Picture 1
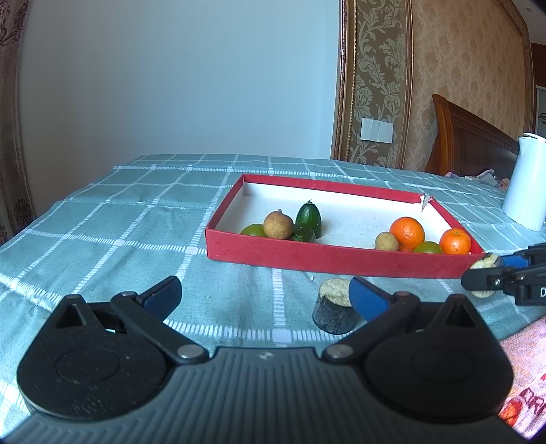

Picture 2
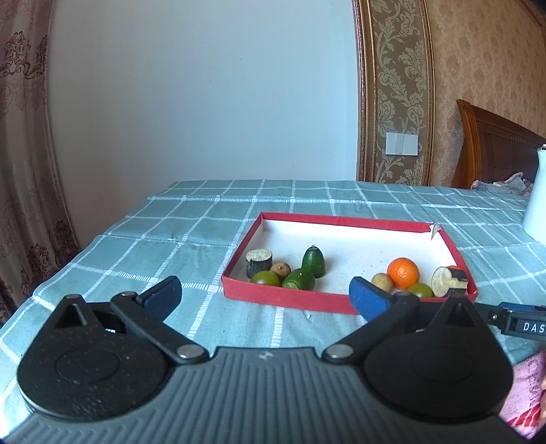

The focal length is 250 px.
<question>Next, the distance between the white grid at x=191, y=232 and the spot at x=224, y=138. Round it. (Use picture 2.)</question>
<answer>Roughly 21 inches</answer>
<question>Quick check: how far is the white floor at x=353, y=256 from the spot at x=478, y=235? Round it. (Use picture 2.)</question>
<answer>Roughly 12 inches</answer>
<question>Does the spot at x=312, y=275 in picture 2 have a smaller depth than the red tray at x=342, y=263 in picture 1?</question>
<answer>Nope</answer>
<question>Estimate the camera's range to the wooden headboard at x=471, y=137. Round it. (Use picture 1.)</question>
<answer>Roughly 42 inches</answer>
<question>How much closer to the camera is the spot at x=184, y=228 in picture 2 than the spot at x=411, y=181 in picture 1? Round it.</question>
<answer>5 inches</answer>
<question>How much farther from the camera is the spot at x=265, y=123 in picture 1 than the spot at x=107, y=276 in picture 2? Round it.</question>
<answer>21 inches</answer>
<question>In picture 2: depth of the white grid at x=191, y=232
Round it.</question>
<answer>Roughly 18 inches</answer>
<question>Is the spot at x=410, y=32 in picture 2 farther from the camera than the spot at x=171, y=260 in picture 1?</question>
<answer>Yep</answer>
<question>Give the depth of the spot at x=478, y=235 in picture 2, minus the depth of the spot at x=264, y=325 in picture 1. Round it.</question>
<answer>8 inches</answer>
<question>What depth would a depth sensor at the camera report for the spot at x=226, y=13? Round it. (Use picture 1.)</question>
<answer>Roughly 26 inches</answer>
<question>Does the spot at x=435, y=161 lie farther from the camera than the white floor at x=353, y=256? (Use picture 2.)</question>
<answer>Yep</answer>
